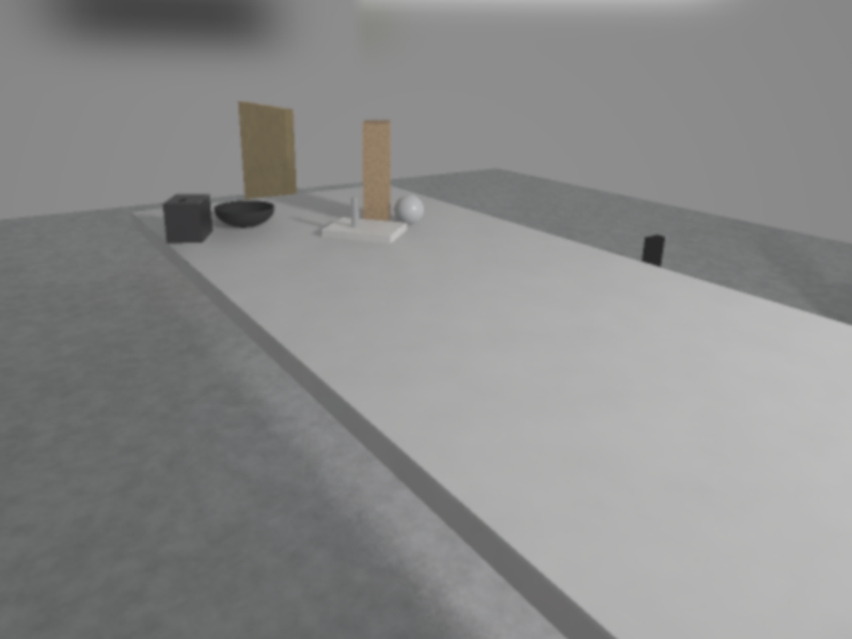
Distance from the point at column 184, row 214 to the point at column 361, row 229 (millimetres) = 295
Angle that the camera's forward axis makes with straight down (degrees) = 67
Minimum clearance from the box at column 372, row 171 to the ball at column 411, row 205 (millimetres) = 9
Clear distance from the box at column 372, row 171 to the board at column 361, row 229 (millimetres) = 11
